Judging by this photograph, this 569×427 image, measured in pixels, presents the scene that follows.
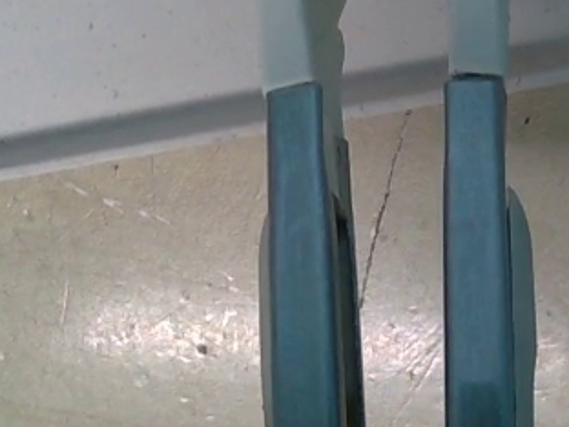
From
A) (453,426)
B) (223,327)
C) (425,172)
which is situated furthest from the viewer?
(223,327)

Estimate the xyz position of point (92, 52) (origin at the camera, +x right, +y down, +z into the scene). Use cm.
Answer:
(-4.3, -3.7, 17.1)

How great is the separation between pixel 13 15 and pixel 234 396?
0.345ft

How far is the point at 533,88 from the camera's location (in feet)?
0.48

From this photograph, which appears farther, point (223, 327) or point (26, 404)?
point (26, 404)

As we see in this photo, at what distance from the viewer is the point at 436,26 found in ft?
0.48

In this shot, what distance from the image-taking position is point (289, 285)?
79 millimetres

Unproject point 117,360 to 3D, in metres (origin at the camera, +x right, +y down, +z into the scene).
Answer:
(-0.043, 0.039, 0.195)

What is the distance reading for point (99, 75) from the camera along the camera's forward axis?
172 mm

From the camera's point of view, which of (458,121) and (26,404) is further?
(26,404)

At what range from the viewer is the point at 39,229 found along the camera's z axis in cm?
19.1

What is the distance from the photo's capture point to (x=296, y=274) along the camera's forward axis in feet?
0.26

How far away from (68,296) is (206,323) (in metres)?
0.04

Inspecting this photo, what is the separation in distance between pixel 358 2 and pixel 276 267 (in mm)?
89

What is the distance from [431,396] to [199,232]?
6.9cm

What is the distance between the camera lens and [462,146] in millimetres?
79

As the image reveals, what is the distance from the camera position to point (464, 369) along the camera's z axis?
0.247 ft

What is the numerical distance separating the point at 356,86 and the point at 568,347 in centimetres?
7.7

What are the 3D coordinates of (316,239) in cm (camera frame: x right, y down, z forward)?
(0.4, 0.3, 7.9)

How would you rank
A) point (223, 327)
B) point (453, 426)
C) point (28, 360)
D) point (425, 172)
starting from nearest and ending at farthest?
point (453, 426), point (425, 172), point (223, 327), point (28, 360)

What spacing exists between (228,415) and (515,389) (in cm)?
12.6

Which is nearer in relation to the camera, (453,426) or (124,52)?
(453,426)

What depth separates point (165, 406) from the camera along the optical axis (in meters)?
0.19
